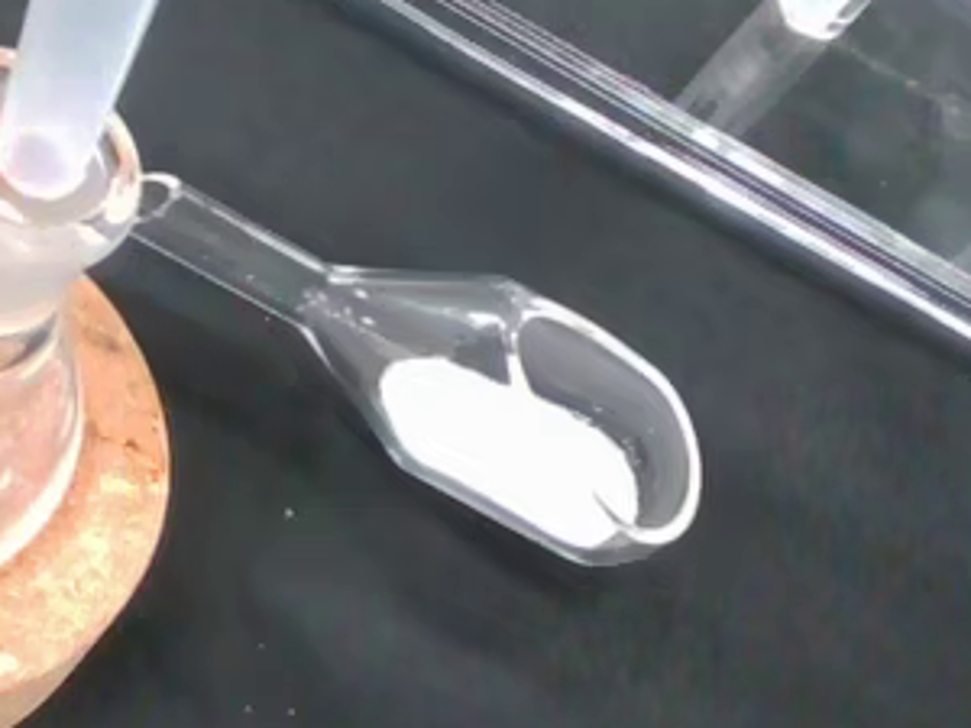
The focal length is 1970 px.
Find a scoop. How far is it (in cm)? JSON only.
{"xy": [496, 393], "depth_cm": 32.2}
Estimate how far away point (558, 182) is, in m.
0.367
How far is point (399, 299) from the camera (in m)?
0.313
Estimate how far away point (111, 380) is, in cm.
27.6
